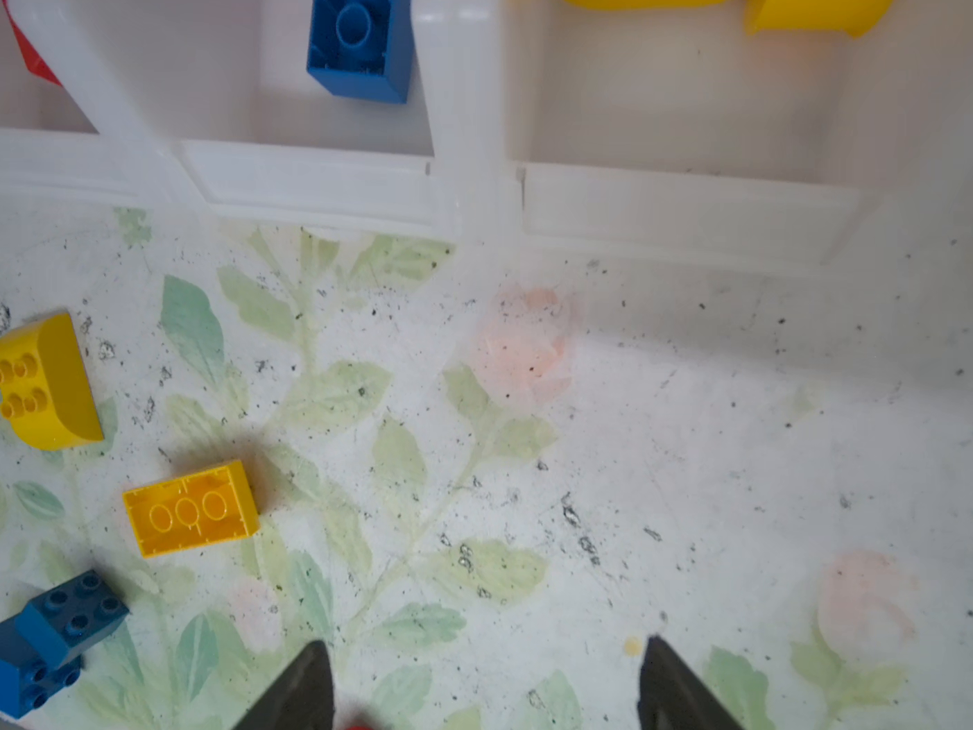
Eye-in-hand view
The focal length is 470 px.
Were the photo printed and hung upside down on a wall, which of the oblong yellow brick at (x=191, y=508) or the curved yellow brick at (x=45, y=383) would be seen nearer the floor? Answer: The curved yellow brick.
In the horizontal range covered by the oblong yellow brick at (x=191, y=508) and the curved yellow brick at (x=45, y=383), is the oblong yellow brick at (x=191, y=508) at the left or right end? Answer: Right.
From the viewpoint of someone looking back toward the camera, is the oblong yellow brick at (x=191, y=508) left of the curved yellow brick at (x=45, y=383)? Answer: Yes.
